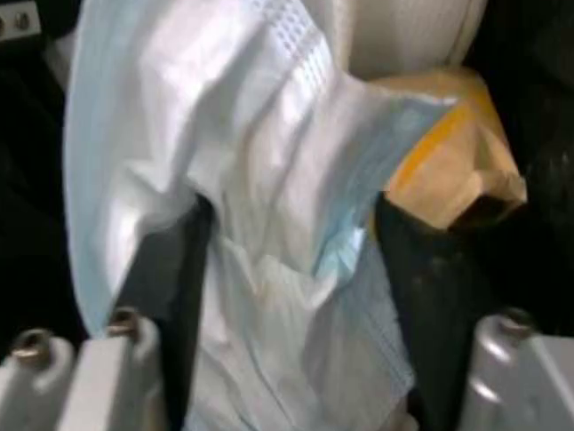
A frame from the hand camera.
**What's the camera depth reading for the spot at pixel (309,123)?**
11.4 cm.

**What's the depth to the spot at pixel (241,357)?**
12.9 cm.

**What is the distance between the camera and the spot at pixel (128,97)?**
11.5 cm.

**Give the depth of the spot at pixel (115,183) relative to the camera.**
12.0 cm.

